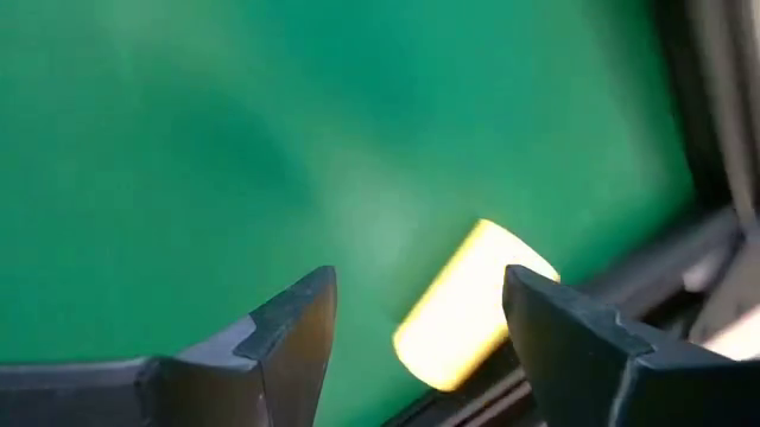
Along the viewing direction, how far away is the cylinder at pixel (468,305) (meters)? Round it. 0.17
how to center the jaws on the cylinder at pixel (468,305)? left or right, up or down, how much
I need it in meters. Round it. right: 0.02, then down: 0.04
